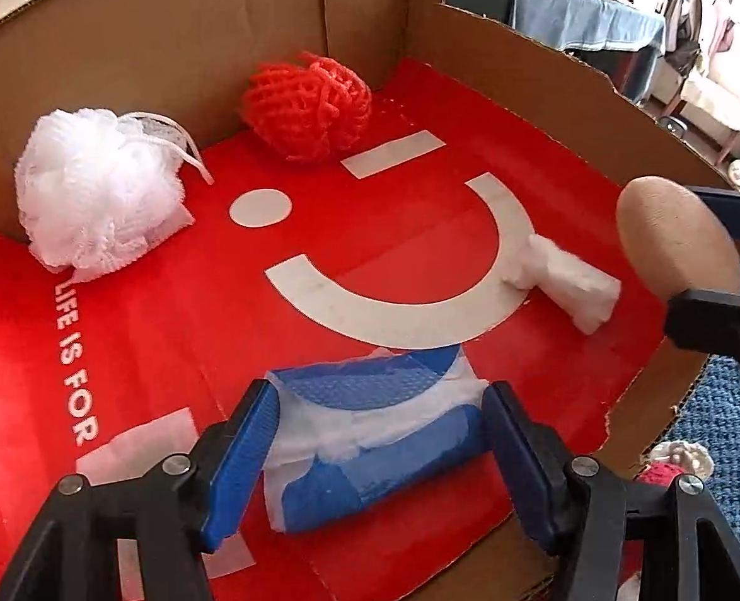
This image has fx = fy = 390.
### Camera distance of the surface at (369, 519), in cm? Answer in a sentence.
From where the picture was taken, the surface at (369, 519) is about 10.9 centimeters away.

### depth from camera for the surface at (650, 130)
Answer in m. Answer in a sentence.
In this image, the depth of the surface at (650, 130) is roughly 0.135 meters.

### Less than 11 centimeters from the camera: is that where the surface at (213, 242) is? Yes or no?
No.

